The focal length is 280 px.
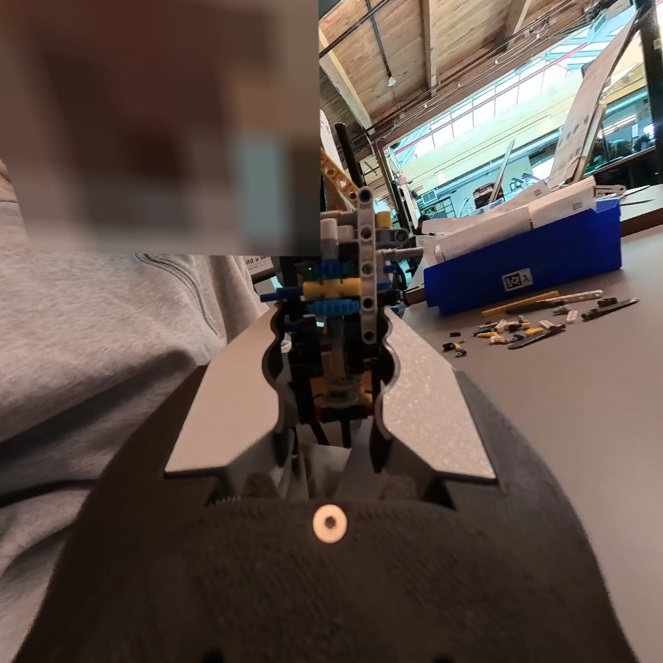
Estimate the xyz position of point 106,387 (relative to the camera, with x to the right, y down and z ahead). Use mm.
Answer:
(-150, 37, 185)

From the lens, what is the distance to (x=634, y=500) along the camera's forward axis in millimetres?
139

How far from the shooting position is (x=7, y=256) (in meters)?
0.179

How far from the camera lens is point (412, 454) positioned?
66 millimetres

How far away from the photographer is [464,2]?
361.5 cm

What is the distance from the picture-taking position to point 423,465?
64 millimetres

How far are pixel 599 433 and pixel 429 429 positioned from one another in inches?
7.39

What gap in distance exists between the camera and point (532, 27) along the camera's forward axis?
4.315 meters

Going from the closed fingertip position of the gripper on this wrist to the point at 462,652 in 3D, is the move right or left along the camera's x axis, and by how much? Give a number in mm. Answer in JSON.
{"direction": "right", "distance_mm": 18}

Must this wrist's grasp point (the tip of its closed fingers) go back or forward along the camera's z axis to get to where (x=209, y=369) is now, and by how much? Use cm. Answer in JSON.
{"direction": "back", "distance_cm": 6.2}

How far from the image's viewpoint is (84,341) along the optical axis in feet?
0.589

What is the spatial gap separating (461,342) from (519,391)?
151 millimetres

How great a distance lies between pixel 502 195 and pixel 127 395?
2.900 m

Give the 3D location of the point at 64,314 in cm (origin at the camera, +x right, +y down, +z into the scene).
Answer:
(-17.4, -1.1, 18.2)

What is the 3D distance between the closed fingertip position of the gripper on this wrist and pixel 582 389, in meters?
0.221

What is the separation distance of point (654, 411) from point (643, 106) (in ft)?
20.356

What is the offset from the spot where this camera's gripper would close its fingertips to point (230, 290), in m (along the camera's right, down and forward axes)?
(-0.120, -0.035, 0.178)

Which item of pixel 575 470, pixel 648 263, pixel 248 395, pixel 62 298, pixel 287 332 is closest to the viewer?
pixel 248 395

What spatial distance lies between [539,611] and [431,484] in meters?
0.025

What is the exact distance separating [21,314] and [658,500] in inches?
14.10

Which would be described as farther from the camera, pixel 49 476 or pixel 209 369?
pixel 49 476

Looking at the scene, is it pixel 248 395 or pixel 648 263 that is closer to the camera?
pixel 248 395

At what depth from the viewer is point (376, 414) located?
7.6 centimetres

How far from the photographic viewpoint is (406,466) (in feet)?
0.224

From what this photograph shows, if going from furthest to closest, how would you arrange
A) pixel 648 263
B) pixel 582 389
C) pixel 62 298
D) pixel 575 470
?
pixel 648 263
pixel 582 389
pixel 62 298
pixel 575 470

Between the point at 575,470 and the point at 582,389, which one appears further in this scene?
the point at 582,389

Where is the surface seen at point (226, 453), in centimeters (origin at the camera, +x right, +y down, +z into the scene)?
(-2.5, 2.9, 6.5)
